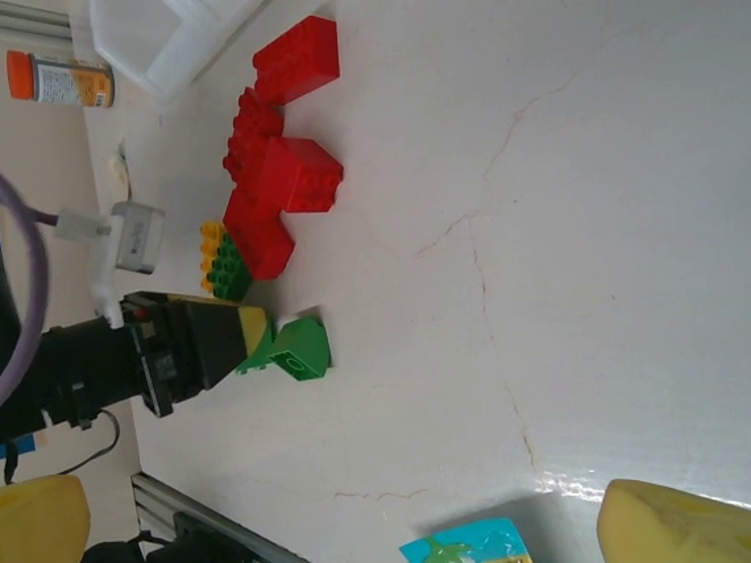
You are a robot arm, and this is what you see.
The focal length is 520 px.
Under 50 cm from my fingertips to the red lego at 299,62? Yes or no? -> Yes
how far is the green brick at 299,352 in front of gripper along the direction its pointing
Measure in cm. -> 22.0 cm forward.
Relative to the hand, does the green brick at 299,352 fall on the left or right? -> I'm going with left.
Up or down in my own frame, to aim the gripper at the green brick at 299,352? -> The gripper should go down.
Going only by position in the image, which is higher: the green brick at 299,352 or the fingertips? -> The green brick at 299,352 is higher in the image.
